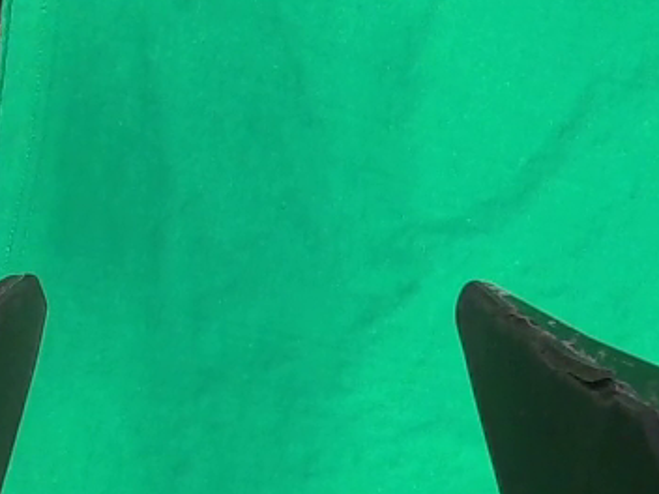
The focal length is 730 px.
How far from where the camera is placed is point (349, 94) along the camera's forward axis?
0.34m

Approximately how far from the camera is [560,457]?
10.9 cm

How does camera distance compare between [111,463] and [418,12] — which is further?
[418,12]

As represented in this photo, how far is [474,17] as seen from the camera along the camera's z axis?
14.09 inches

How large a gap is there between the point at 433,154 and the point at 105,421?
0.19 meters

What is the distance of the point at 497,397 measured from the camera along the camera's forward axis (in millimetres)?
136

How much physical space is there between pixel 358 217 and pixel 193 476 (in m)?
0.14

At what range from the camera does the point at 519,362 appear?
0.12m

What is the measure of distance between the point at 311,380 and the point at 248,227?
77 millimetres

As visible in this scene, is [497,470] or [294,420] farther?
[294,420]

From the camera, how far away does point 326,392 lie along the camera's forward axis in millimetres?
343

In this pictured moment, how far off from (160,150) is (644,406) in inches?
9.96

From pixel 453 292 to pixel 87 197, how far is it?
179mm

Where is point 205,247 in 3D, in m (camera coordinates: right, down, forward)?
(-0.055, 0.000, 0.319)

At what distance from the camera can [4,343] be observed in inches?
4.86

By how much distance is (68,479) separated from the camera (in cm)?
30.4

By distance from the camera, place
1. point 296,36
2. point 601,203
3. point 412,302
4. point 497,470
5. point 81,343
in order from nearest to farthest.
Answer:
1. point 497,470
2. point 81,343
3. point 296,36
4. point 412,302
5. point 601,203

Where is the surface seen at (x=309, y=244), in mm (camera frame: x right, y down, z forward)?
(-10, -2, 336)

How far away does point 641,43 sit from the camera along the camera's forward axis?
15.42 inches

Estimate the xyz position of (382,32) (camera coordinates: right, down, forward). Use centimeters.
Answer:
(2.5, -10.1, 34.2)

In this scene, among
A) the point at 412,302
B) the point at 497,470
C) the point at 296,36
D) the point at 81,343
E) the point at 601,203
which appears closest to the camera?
the point at 497,470

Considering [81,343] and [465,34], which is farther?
[465,34]

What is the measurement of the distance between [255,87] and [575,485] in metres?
0.25
